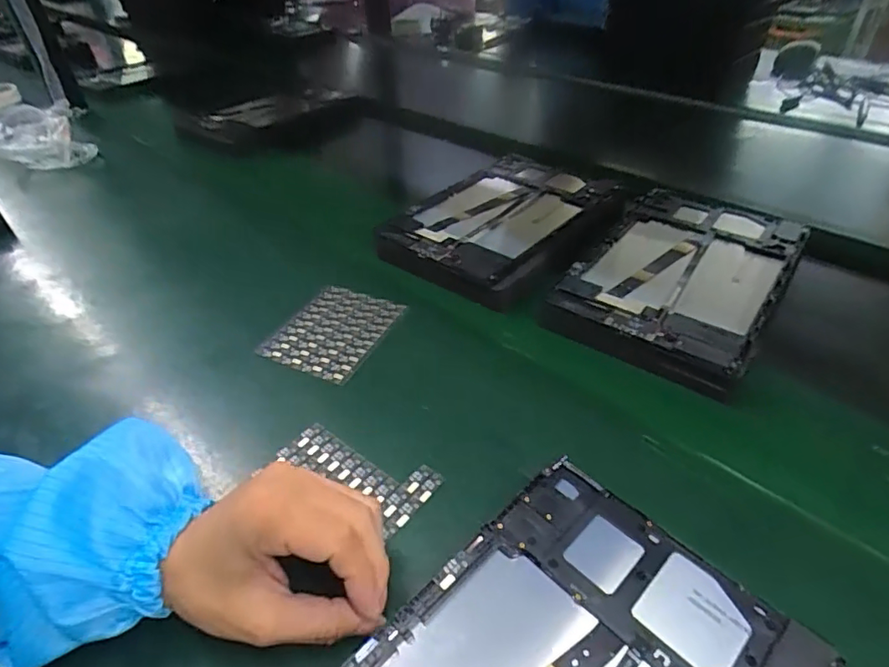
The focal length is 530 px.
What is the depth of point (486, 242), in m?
0.535
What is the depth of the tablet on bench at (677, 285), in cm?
46.5
